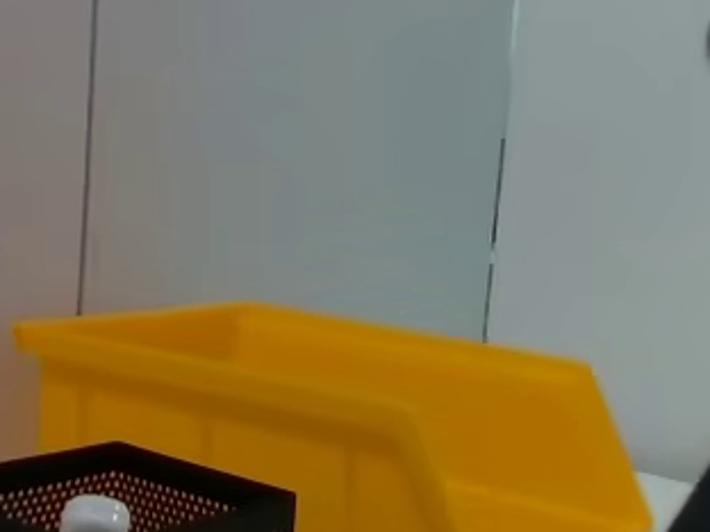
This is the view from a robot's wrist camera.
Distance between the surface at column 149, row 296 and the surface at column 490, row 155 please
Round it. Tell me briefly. Around 0.35m.
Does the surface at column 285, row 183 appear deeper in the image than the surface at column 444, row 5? nope
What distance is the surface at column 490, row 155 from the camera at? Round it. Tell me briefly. About 0.95m.
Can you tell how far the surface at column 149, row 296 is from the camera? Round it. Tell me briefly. It's roughly 0.66m from the lens.
